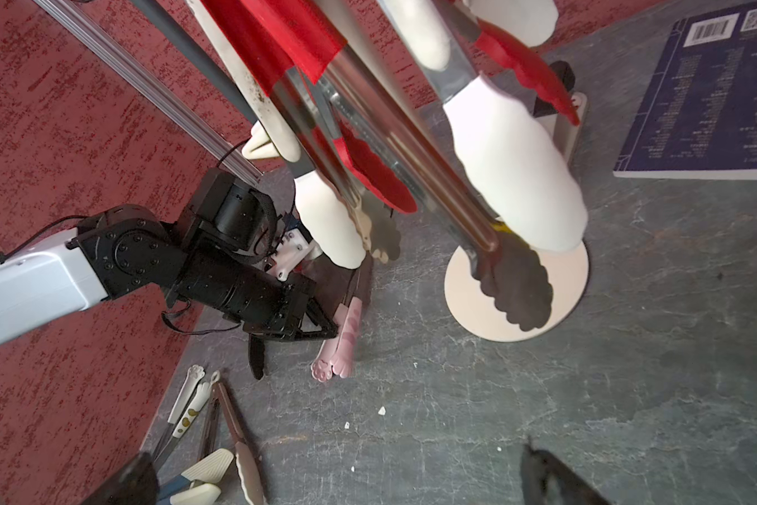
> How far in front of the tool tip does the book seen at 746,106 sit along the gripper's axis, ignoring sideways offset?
27.8 cm
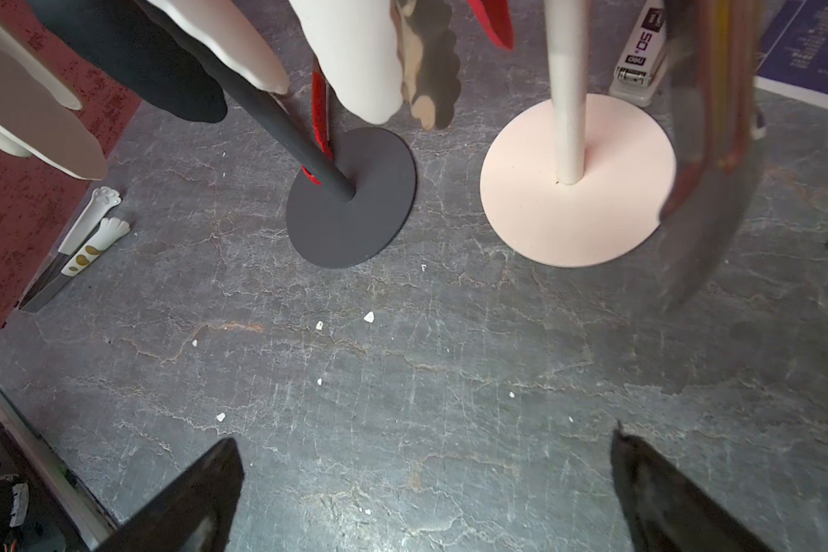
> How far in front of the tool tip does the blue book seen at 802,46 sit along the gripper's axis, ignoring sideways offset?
23.3 cm
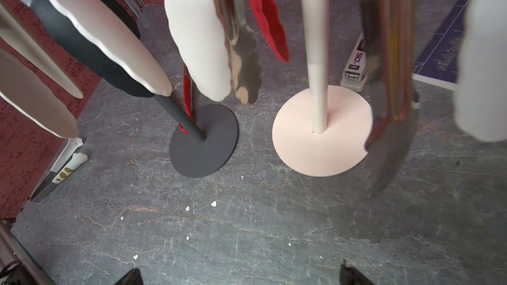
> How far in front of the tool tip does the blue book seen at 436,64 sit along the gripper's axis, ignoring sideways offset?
23.3 cm
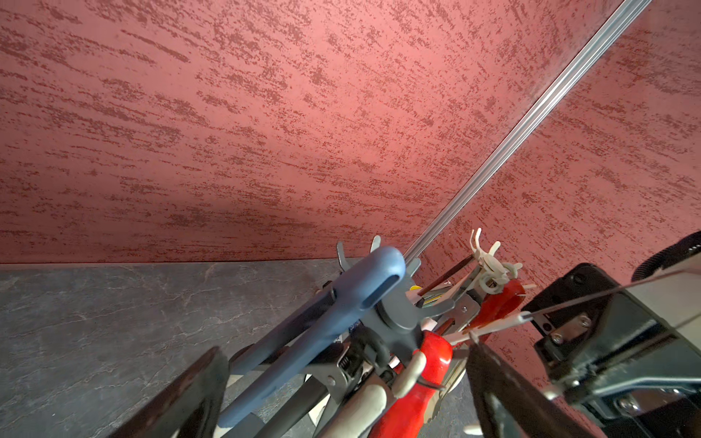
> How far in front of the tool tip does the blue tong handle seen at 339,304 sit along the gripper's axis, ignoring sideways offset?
2.6 cm
